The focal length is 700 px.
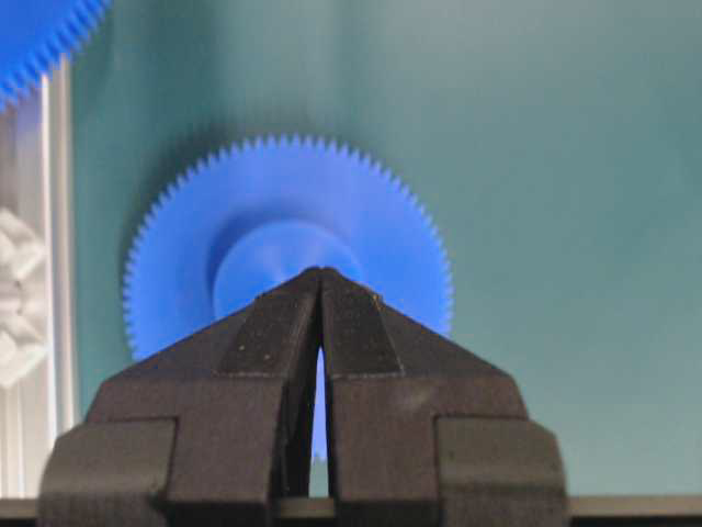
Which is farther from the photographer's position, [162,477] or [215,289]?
[215,289]

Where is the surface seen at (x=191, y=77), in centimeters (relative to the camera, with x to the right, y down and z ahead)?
(-5.9, -7.2, 27.8)

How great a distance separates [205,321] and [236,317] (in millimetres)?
142

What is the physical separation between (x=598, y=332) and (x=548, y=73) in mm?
109

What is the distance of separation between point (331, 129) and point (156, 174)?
0.234 feet

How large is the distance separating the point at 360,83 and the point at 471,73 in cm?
4.6

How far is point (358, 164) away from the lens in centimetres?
27.6

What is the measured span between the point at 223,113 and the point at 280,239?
0.184 ft

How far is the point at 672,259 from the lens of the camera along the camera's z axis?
0.927 ft

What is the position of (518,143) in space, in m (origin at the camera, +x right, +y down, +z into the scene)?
(0.073, -0.047, 0.285)

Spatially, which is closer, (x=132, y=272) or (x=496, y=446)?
(x=496, y=446)

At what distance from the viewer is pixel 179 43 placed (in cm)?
28.0

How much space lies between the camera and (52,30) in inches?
9.34

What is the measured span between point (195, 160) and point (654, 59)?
197mm

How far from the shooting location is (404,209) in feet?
0.899

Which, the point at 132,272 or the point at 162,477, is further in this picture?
the point at 132,272

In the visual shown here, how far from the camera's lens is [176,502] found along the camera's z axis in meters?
0.086

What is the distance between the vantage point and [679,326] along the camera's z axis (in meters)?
0.278

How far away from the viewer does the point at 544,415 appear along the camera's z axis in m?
0.270

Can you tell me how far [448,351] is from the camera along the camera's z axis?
0.342 feet

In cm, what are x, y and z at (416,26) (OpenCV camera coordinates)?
(3.2, -9.6, 28.9)
